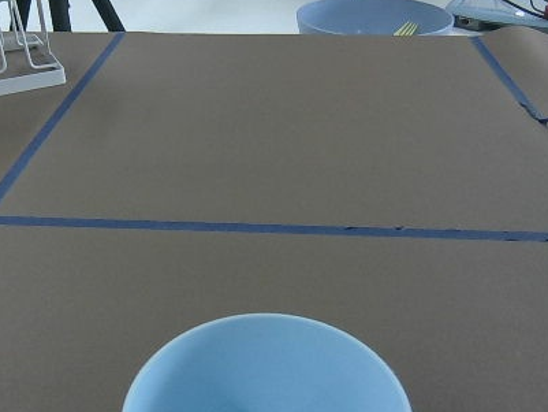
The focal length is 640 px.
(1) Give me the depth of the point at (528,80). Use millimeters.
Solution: 614mm
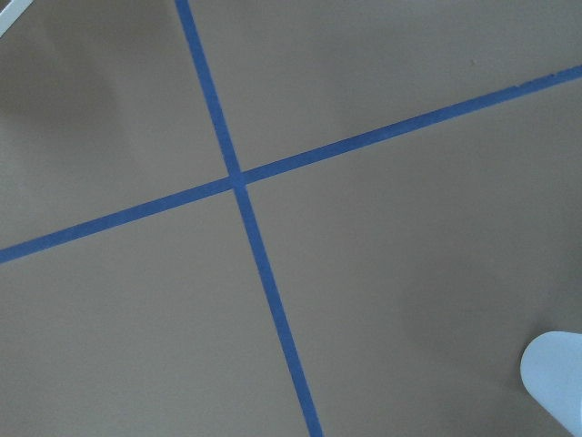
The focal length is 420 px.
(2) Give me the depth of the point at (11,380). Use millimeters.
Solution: 319mm
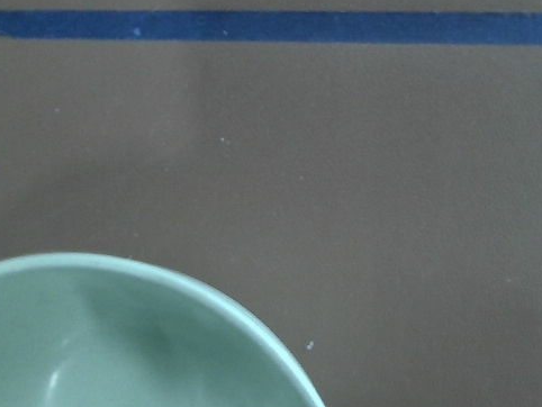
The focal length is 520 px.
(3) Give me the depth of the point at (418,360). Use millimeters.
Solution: 165mm
